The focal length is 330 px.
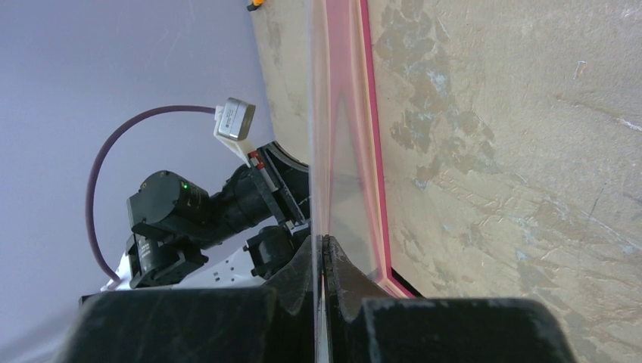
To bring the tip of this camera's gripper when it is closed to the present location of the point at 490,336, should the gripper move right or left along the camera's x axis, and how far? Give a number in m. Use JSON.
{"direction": "right", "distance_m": 0.017}

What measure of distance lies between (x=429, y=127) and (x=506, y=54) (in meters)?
0.09

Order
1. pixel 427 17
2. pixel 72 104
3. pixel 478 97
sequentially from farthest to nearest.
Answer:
pixel 72 104, pixel 427 17, pixel 478 97

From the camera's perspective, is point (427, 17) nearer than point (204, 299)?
No

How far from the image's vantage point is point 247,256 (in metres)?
0.56

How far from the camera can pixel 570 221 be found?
0.633 ft

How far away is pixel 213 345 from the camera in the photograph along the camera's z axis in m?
0.03

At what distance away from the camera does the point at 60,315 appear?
0.75m

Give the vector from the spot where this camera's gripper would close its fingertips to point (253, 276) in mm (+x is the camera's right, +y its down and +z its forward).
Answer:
(-120, 123, 394)

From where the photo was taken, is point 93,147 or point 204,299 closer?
point 204,299

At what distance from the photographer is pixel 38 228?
0.68 meters

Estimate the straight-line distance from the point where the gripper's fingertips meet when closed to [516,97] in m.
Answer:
0.15

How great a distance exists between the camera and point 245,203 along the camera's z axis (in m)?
0.37

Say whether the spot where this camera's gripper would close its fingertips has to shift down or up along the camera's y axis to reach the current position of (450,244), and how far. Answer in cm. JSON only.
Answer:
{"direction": "down", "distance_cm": 2.8}

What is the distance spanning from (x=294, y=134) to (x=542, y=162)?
0.51 metres

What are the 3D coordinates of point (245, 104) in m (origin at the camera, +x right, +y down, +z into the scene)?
(-0.091, -0.091, 0.369)

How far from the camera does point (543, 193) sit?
0.667ft

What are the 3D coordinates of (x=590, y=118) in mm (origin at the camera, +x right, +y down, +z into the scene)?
(136, -35, 168)

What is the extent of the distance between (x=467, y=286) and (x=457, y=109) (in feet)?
0.53

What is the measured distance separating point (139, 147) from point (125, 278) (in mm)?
388

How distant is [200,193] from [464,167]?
0.26m

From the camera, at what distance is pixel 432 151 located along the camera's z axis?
0.29m

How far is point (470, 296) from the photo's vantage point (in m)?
0.31

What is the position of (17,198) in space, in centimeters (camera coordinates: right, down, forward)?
(-61.6, 2.5, 64.5)

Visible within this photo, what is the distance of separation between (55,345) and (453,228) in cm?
95.5

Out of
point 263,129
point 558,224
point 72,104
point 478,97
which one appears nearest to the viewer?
point 558,224

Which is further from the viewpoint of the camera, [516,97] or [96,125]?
[96,125]
